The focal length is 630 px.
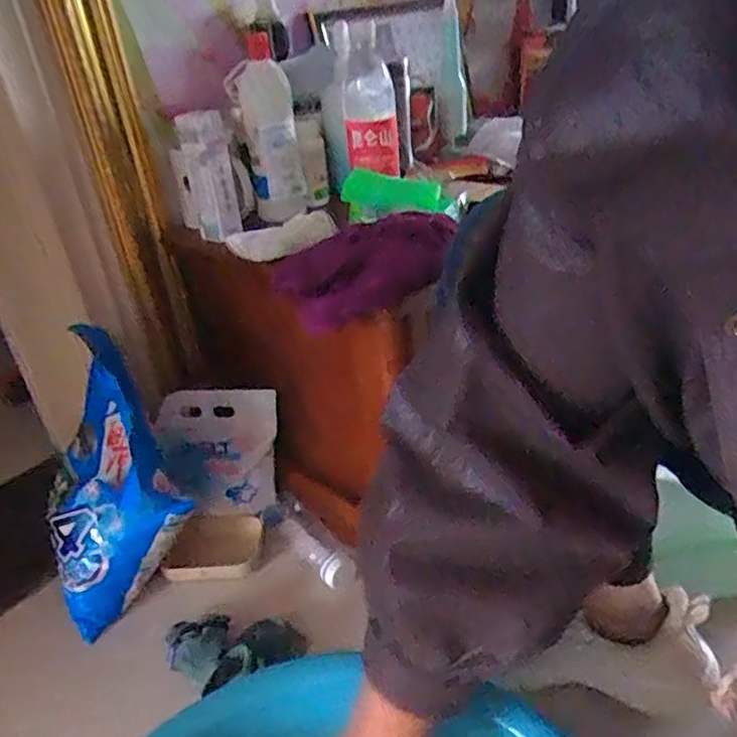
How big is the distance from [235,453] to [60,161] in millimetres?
405

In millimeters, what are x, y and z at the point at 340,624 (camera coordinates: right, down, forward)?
(-33, 309, 761)

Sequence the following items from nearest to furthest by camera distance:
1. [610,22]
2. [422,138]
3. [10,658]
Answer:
[610,22]
[10,658]
[422,138]

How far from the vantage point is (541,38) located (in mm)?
1122

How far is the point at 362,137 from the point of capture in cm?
76.8

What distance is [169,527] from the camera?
0.739 meters

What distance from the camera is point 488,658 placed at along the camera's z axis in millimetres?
365

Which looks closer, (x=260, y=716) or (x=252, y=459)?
(x=260, y=716)

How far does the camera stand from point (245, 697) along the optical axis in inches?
19.30

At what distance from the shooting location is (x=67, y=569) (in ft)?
2.412

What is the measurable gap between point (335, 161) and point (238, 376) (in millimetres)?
313

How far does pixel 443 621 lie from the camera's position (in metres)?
0.371

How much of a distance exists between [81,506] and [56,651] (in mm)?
172

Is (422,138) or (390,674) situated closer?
(390,674)

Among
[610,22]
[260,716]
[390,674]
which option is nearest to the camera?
[610,22]

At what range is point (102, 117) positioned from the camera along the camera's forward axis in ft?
2.529

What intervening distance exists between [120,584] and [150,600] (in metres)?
0.044

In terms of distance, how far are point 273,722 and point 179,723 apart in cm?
7.3

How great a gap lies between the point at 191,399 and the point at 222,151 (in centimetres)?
30.7

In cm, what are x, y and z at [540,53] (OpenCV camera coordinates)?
(30.7, -56.2, 112.5)

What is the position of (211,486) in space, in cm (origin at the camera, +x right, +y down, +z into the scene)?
(-21.2, 16.0, 85.2)

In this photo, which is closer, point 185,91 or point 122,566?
point 122,566

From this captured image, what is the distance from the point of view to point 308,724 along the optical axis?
20.39 inches
